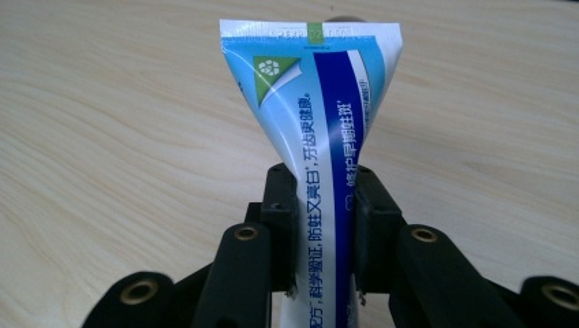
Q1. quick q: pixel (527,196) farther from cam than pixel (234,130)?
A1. No.

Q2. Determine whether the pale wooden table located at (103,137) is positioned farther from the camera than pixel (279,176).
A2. Yes.

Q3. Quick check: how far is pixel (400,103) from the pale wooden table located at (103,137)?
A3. 0.236 metres.

